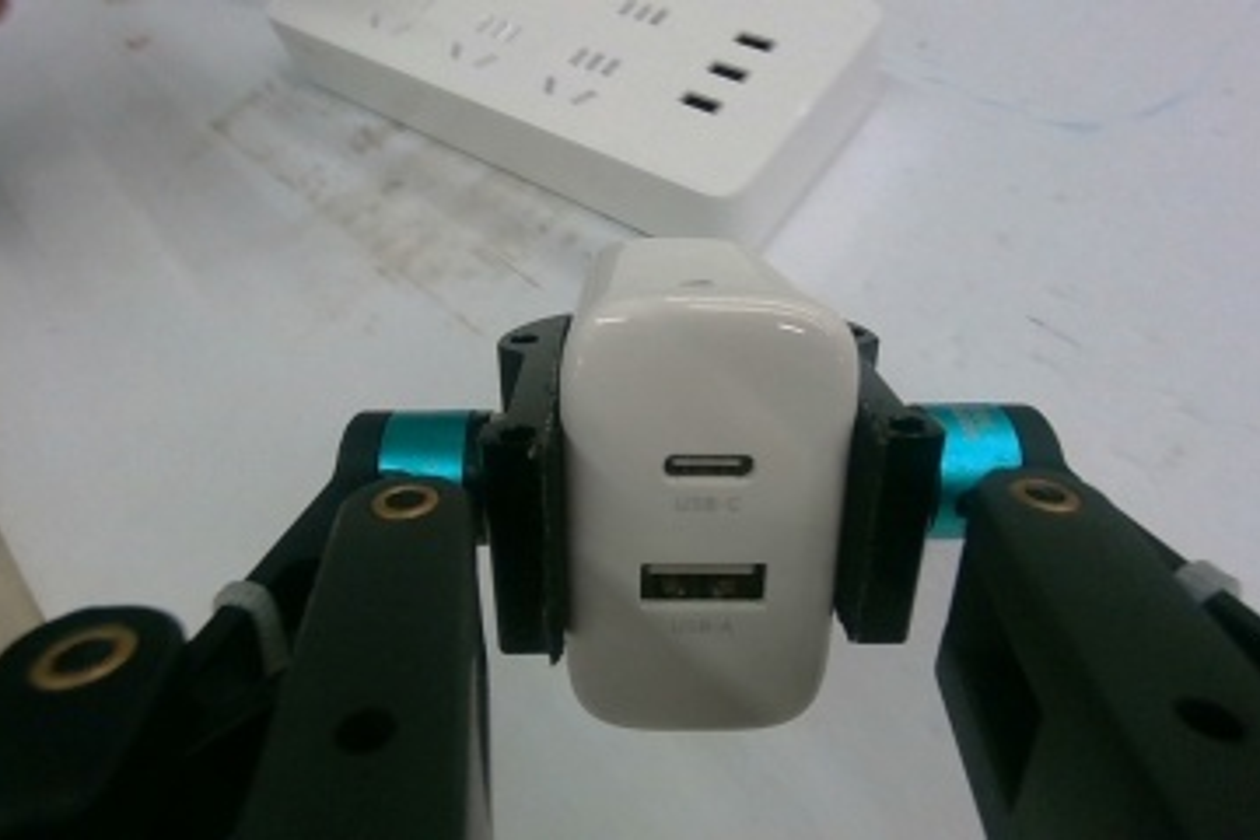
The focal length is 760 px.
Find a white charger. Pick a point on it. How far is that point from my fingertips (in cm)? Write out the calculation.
Where the fingertips would meet: at (678, 463), depth ~ 11.2 cm
White charger: at (708, 488), depth ~ 8.9 cm
Forward = object depth - fingertip depth = 8.9 - 11.2 = -2.3 cm
Right of the fingertips ~ 0.2 cm
Down from the fingertips ~ 0.2 cm
Distance = sqrt(forward**2 + right**2 + down**2) = sqrt((-2.3)**2 + 0.2**2 + 0.2**2) = 2.3 cm
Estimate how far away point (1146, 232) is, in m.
0.201
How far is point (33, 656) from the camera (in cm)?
5.6
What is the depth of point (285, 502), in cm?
21.4
